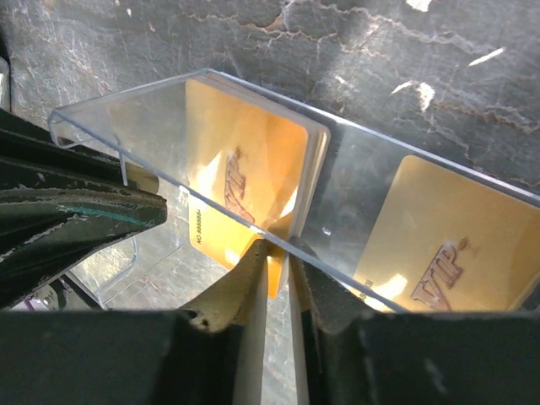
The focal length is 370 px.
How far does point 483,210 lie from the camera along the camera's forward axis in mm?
107

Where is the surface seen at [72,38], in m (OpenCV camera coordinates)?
(-0.098, -0.082, 0.184)

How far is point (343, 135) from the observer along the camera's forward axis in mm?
123

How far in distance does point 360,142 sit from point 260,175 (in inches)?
1.54

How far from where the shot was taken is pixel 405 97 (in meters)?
0.106

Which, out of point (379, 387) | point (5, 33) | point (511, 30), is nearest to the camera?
point (379, 387)

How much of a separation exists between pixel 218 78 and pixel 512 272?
0.121 m

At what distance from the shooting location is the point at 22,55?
0.220 metres

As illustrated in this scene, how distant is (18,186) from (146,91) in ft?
0.247

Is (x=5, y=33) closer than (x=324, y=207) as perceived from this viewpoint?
No

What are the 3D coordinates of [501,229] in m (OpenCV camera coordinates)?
(0.069, 0.008, 0.106)

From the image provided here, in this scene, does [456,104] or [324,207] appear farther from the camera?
[324,207]

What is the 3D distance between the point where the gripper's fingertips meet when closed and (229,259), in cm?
3.1

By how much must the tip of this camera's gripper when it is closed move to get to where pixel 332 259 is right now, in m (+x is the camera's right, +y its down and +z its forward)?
(0.023, 0.006, 0.004)

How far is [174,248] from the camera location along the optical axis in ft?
0.745

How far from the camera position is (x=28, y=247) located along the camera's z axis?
118 mm

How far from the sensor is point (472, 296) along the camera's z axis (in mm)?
122

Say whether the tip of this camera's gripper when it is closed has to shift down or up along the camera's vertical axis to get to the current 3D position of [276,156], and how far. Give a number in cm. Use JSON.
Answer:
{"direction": "up", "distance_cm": 3.4}

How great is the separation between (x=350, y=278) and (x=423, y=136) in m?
0.067

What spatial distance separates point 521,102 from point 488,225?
37 mm

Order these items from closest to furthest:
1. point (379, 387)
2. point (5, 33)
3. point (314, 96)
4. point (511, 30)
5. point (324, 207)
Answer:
point (379, 387) → point (511, 30) → point (314, 96) → point (324, 207) → point (5, 33)

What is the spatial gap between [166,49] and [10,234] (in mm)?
91

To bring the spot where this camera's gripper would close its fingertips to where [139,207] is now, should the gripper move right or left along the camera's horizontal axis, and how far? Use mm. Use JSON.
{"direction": "left", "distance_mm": 51}

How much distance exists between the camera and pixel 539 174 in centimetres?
9.5

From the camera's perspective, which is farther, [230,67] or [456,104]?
[230,67]

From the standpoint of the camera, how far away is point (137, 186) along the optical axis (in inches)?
5.45

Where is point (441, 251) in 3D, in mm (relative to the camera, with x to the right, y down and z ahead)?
(58, 17, 121)
